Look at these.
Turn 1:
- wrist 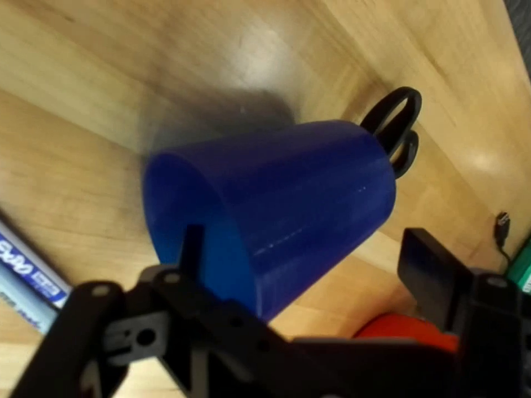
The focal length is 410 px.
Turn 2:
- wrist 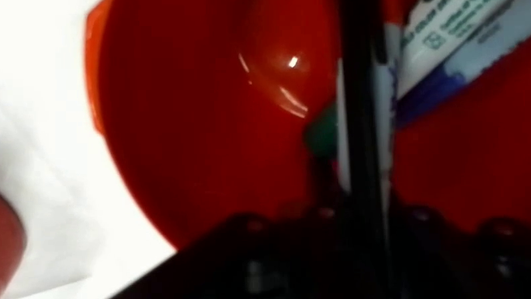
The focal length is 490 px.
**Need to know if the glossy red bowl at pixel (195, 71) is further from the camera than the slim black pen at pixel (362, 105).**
Yep

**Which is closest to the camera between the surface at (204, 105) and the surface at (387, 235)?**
surface at (387, 235)

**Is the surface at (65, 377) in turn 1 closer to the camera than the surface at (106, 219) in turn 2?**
Yep

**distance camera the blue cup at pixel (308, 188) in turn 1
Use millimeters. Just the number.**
155

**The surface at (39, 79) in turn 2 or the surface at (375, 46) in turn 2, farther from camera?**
surface at (39, 79) in turn 2

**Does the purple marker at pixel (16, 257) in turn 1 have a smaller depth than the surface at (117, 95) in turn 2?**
Nope

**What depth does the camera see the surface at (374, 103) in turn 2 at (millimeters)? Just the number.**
129

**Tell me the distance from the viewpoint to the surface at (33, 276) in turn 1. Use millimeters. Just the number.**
158

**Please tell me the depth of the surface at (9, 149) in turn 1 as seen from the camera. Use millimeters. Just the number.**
141

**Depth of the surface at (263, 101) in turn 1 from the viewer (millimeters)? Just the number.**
200

